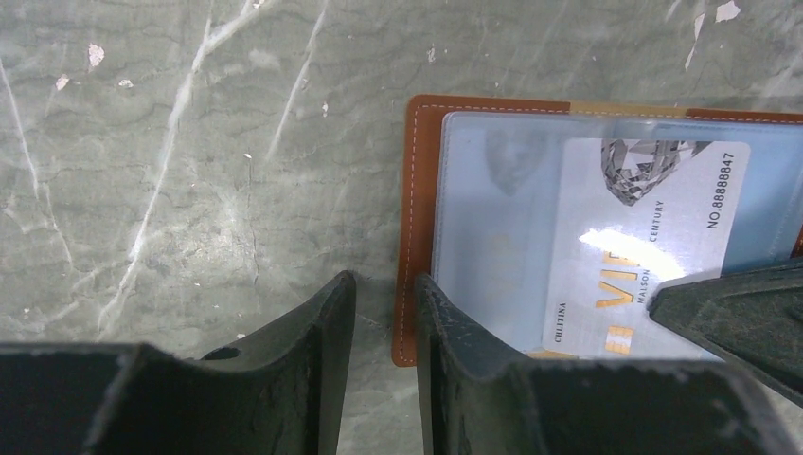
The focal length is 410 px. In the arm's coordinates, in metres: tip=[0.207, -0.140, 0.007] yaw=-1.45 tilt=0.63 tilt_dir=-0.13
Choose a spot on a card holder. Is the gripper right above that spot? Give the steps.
Card holder: at (586, 120)
Where the gripper would land: (382, 273)
Error right in the image ≈ 0.070 m
Error up in the image ≈ 0.056 m
Image right, in the arm's axes = (cos(yaw), sin(yaw)) = (cos(-1.45), sin(-1.45)) = (0.121, -0.993)
Image up, in the arm's axes = (-sin(yaw), cos(yaw)) = (0.993, 0.121)
Move = error right * image right + error up * image up = 0.070 * (0.121, -0.993) + 0.056 * (0.993, 0.121) = (0.064, -0.063) m
Goal = tip + move = (0.207, -0.140) + (0.064, -0.063) = (0.271, -0.203) m
Distance to move = sqrt(0.064^2 + (-0.063)^2) = 0.090 m
Lined up (within 0.02 m)? 0.090 >= 0.02, so no
